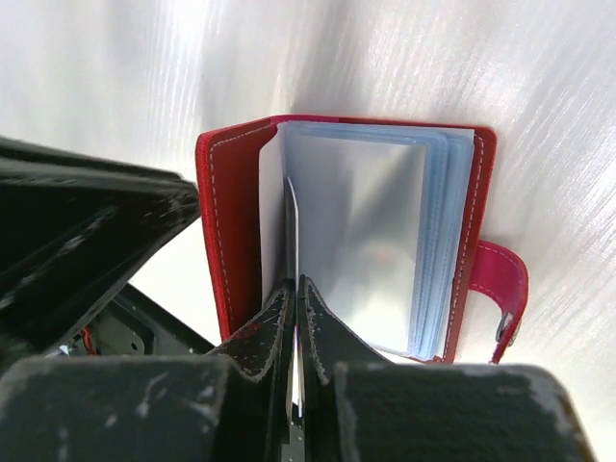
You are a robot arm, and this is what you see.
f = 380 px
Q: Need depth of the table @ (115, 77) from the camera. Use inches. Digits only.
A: 8.1
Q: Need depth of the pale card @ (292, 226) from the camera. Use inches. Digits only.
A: 6.4
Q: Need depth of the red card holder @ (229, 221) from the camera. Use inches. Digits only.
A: 4.2
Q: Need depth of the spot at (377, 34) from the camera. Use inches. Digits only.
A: 5.3
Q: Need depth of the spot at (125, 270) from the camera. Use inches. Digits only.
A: 5.6
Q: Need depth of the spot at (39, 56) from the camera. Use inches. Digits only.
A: 9.1
